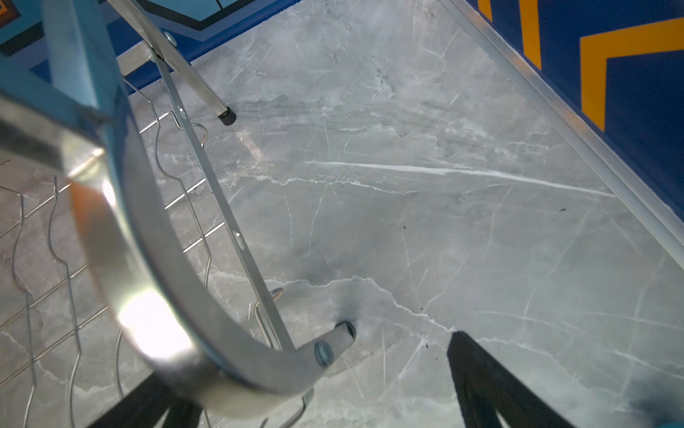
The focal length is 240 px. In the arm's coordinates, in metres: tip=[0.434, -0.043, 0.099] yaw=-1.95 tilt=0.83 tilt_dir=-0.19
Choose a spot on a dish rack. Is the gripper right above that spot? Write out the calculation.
Dish rack: at (196, 350)
Going straight down, the gripper lands at: (356, 323)
Gap right in the picture ≈ -0.015 m
Gap up in the picture ≈ 0.007 m (as if seen from straight overhead; perspective puts the point's pixel below the landing spot)
Picture right, in the arm's axes = (cos(yaw), sin(yaw)) = (cos(-1.95), sin(-1.95)) = (-0.370, -0.929)
Picture up, in the arm's axes = (-sin(yaw), cos(yaw)) = (0.929, -0.370)
Move = gap right * picture right + gap up * picture up = -0.015 * (-0.370, -0.929) + 0.007 * (0.929, -0.370) = (0.012, 0.011) m
New position = tip + move = (0.434, -0.043) + (0.012, 0.011) = (0.446, -0.032) m
Distance to move = sqrt(0.012^2 + 0.011^2) = 0.016 m
Lined up (within 0.02 m)? 0.016 < 0.02, so yes
